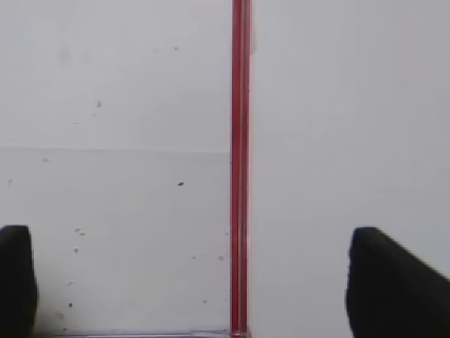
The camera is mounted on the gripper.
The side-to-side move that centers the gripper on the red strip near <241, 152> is 3.1 cm to the right.
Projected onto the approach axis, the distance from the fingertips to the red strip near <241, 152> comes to 18.2 cm.
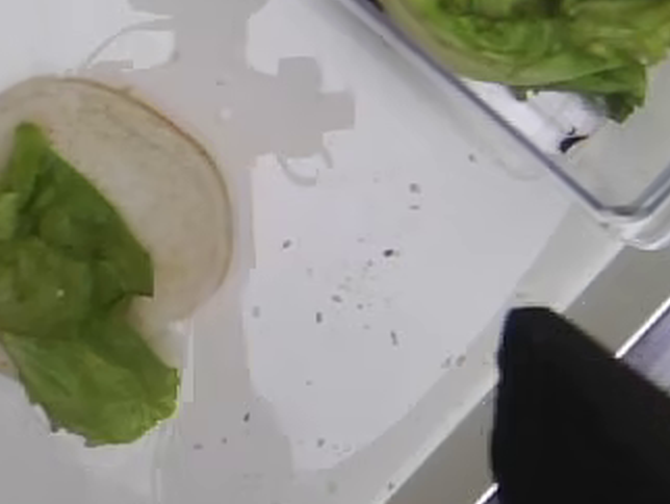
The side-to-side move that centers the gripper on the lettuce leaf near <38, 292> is 4.0 cm to the left.
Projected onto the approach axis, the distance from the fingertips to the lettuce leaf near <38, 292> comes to 14.3 cm.
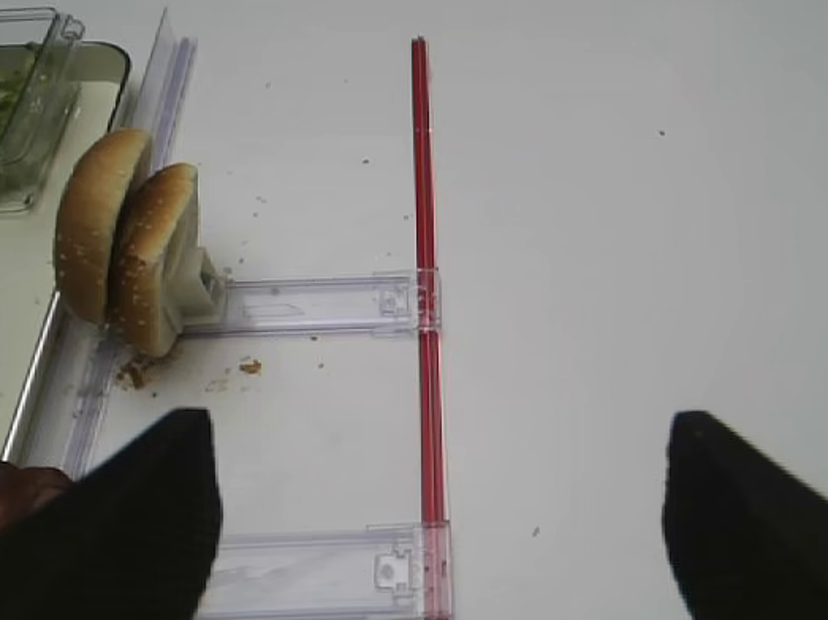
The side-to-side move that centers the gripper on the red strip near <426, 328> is 0.7 cm to the left.
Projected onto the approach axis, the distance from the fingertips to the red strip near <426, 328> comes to 26.3 cm.
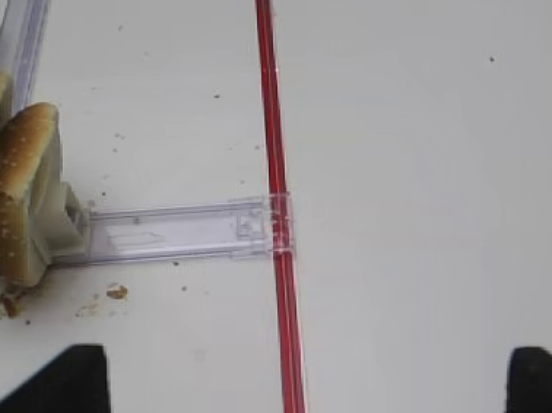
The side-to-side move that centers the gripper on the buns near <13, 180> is 13.2 cm to the left.
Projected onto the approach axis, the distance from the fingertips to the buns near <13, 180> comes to 20.7 cm.
